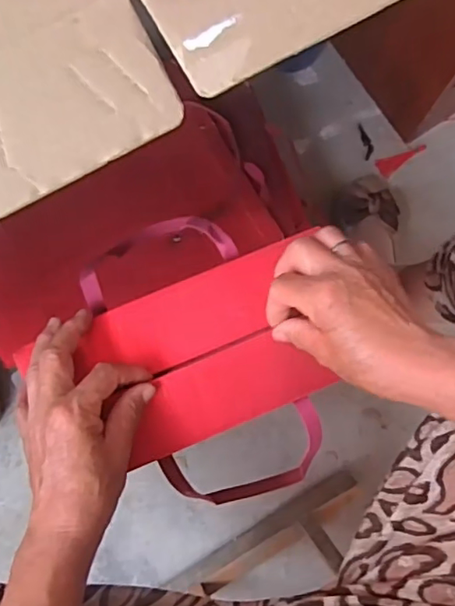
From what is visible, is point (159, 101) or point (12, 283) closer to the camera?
point (159, 101)

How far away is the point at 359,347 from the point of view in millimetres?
357

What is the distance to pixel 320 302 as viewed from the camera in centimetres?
37.1

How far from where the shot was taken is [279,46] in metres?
0.329

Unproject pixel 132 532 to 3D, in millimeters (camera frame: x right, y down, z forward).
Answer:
(-123, 298, 714)

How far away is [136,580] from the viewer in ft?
2.287

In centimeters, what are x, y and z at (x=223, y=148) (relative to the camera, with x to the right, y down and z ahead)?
(-0.4, -17.4, 66.8)

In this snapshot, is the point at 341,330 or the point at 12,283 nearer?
the point at 341,330

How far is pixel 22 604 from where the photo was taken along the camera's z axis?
316 mm

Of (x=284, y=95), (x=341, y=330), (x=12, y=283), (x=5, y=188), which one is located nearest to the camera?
(x=5, y=188)

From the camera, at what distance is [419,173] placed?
32.91 inches

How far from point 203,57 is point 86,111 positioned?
0.072 m

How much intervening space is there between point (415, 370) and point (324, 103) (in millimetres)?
635

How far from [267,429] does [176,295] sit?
363 mm

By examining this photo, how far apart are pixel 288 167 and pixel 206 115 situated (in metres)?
0.111

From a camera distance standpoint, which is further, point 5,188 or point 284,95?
point 284,95

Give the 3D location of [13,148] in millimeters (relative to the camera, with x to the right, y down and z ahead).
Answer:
(-117, -84, 324)

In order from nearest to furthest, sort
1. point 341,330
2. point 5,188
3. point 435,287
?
point 5,188 → point 341,330 → point 435,287

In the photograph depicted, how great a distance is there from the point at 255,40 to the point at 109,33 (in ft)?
0.265

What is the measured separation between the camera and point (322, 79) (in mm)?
868

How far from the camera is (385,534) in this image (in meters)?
0.399

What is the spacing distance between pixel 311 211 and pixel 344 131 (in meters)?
0.209

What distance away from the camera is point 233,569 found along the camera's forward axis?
668 mm
